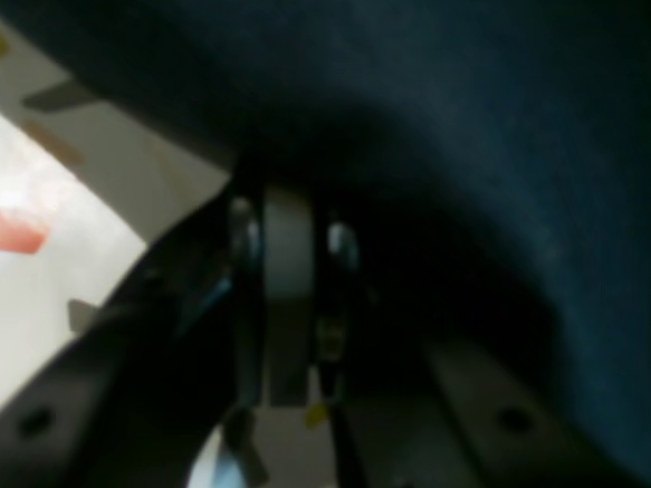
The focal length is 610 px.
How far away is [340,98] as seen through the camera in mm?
106

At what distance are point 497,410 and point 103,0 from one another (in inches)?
3.58

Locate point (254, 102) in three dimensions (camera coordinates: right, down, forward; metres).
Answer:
(-0.013, -0.025, 0.107)

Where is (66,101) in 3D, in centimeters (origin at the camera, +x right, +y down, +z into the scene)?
(-4.9, -2.7, 11.0)

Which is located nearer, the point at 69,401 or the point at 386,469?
the point at 69,401

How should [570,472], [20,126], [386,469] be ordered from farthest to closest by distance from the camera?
1. [20,126]
2. [386,469]
3. [570,472]

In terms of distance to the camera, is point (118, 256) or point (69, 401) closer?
point (69, 401)

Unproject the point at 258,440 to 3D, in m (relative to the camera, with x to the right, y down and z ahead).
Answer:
(-0.013, 0.039, 0.120)

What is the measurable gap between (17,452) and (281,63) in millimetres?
74

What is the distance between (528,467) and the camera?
6.1 cm

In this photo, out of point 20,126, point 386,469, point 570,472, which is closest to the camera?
point 570,472

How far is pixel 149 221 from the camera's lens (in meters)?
0.115

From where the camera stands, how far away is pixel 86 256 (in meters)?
0.110

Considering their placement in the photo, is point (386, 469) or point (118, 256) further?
point (118, 256)

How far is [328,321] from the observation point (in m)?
0.098

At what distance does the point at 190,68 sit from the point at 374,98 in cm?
3.3

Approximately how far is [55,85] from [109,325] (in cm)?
5.7

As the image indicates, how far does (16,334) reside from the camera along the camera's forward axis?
10.4cm

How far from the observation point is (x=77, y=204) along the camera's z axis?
110 millimetres

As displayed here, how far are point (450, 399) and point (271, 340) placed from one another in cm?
3.5

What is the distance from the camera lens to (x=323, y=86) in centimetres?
10.6

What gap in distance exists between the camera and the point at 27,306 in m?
0.106
